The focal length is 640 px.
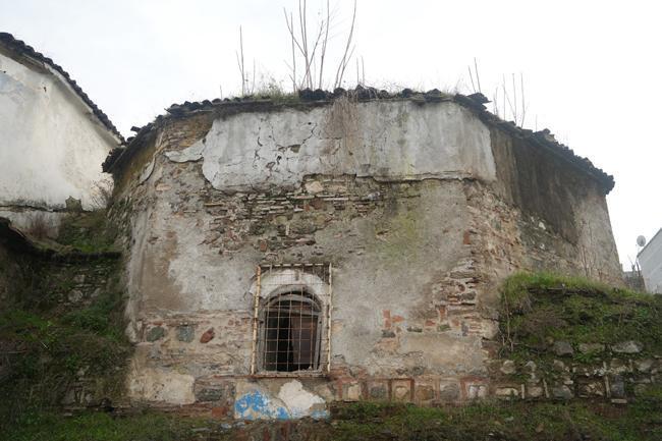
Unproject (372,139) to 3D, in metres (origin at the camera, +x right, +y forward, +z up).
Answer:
(0.55, 8.59, 1.09)

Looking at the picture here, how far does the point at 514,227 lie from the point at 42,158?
26.8ft

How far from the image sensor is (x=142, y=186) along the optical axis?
9289mm

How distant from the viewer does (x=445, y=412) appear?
6957mm

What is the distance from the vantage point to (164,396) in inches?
296

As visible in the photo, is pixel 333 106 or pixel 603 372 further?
pixel 333 106

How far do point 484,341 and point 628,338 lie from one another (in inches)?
63.8

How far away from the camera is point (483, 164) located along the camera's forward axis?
8.63 meters

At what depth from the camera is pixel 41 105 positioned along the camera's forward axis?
11547 mm

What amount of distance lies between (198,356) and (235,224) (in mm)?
1739

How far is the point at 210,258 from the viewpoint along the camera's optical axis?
26.8 ft

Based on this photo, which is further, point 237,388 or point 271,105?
point 271,105

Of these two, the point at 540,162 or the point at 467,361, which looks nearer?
the point at 467,361

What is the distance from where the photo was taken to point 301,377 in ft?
24.1

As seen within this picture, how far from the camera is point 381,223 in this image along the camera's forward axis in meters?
8.10

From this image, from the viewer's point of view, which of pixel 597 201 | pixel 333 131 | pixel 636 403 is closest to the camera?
pixel 636 403

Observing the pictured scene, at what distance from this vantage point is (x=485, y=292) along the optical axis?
7.73m

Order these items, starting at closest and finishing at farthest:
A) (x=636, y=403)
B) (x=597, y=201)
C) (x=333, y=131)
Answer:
(x=636, y=403) → (x=333, y=131) → (x=597, y=201)

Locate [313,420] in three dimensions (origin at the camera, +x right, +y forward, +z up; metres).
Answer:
(-0.20, 7.12, -2.22)

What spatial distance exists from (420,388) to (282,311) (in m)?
1.88

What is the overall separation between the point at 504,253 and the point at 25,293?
6.46 m

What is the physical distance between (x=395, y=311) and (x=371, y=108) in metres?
2.86

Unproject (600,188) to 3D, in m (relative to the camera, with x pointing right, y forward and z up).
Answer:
(4.75, 11.33, 0.56)
